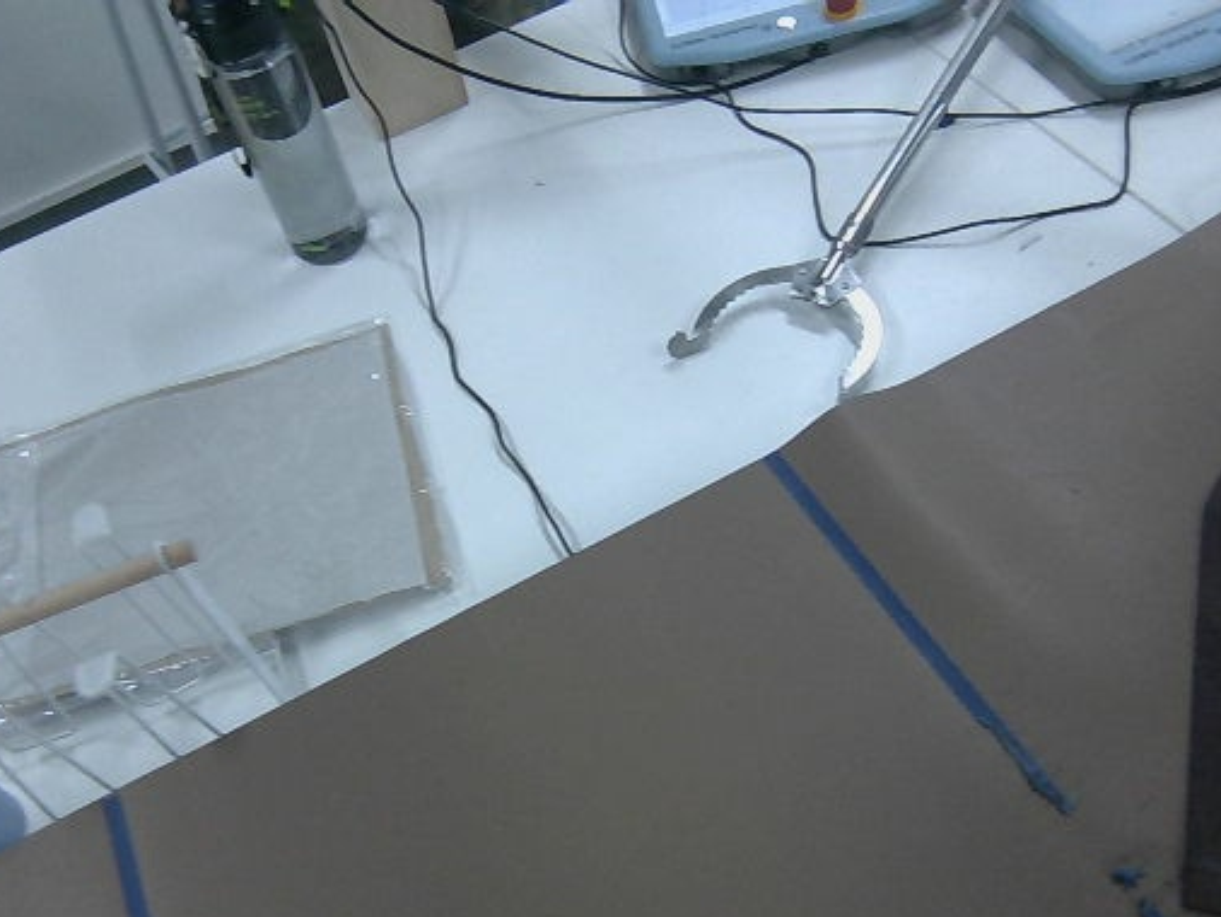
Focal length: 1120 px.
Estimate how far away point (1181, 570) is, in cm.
56.8
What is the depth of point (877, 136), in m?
0.95
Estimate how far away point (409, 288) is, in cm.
93.4
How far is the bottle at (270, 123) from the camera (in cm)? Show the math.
True size: about 6.6 cm
Endpoints: (240, 139), (317, 100)
Apparent size = sqrt((317 - 240)^2 + (139 - 100)^2) = 86 px
Distance = focal length * true size / apparent size = 1120 * 6.6 / 86 = 86.0 cm
